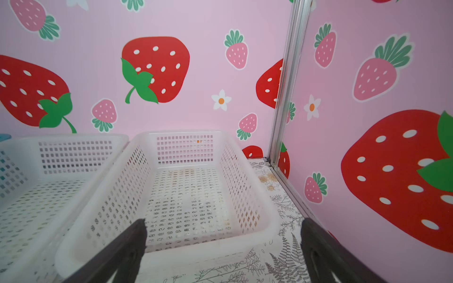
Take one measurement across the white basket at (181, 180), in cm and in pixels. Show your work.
Physical size ≈ 25.8 cm
Edges: (86, 206), (266, 195)
Size in the image = √((266 - 86)² + (206 - 195)²) = 180 px
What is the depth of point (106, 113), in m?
0.468
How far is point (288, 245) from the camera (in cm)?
29.5
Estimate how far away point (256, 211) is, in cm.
26.5
